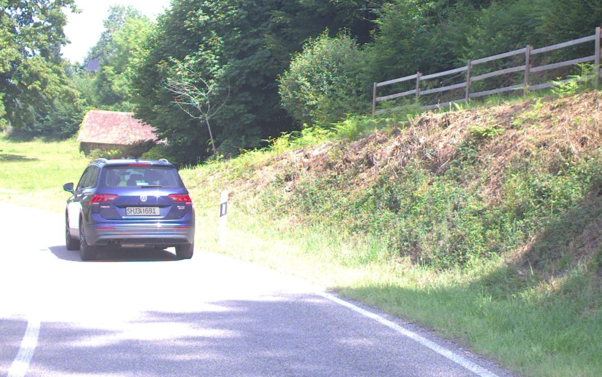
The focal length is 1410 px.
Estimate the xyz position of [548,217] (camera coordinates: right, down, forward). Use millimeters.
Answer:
(3505, 405, 19919)

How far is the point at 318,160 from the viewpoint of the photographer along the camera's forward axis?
34294 mm

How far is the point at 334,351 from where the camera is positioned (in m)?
11.9

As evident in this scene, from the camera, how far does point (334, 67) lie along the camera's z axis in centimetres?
4339

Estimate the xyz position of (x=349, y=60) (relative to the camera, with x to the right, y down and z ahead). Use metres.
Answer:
(1.49, -3.89, 43.24)

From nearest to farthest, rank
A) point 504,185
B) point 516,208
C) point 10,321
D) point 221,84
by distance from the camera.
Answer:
point 10,321 < point 516,208 < point 504,185 < point 221,84

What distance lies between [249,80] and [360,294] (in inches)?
1454

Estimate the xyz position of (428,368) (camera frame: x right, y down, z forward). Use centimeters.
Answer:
(98, 136, 1078)

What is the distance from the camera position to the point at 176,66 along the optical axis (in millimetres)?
54593

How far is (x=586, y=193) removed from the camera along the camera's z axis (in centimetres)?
1885

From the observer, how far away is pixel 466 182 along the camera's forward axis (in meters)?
24.3

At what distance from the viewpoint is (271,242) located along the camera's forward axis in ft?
85.3

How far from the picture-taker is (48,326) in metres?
13.8

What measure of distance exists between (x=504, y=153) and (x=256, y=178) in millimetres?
13287

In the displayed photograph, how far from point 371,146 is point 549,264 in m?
13.7

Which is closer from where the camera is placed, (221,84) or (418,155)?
(418,155)

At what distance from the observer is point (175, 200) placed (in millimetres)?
21637

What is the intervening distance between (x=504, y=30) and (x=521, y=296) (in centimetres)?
2278

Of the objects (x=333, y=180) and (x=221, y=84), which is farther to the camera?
(x=221, y=84)

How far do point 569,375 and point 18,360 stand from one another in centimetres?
435

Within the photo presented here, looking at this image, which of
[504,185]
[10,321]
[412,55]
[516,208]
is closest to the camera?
[10,321]

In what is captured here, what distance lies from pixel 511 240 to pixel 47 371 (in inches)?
444

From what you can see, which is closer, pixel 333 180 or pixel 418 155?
pixel 418 155
